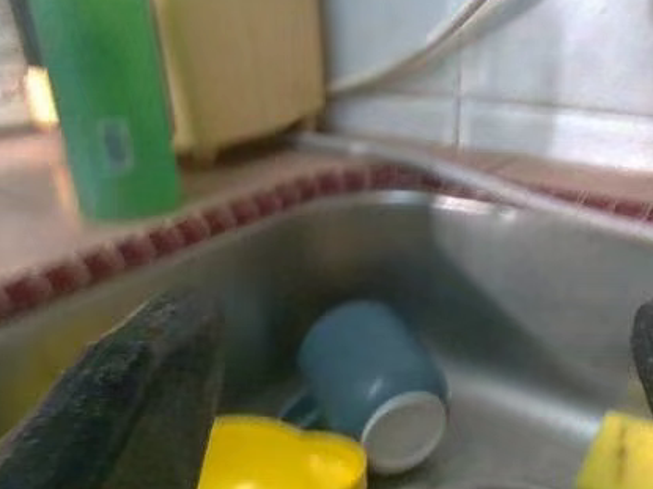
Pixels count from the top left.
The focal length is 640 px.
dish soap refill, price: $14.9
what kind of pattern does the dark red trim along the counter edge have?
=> it has a row of small, repeating tile-like bumps.
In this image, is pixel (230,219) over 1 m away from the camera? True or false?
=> false
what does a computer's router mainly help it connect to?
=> the internet or a network
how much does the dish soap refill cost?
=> the dish soap refill costs $14.9.
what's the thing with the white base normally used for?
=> drinking hot drinks
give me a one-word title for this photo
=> sink
